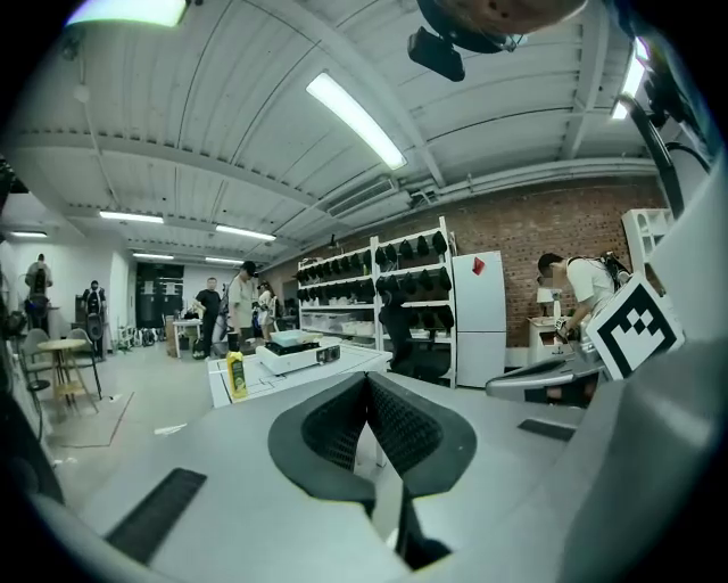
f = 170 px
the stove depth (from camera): 0.69 metres
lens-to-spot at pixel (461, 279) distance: 1.86 metres
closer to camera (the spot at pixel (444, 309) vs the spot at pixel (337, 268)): the spot at pixel (444, 309)
